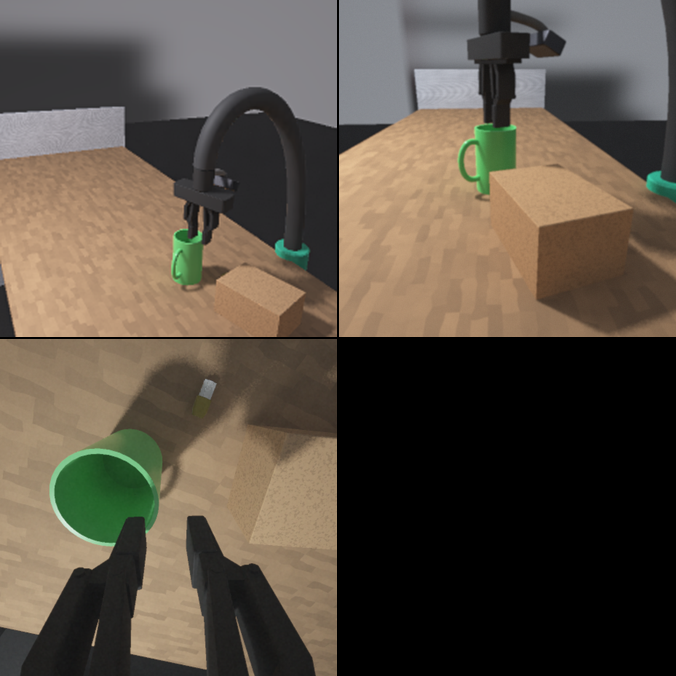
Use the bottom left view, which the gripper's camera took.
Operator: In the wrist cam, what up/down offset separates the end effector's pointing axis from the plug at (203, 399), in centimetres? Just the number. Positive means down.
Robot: -7.9
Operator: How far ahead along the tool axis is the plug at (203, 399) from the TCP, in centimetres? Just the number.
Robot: 11.2
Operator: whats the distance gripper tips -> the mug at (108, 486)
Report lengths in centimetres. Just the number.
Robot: 11.9
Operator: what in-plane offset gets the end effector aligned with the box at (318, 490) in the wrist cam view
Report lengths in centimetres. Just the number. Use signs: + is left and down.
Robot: [-12.8, -1.0]
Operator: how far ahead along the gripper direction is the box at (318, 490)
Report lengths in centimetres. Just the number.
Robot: 4.4
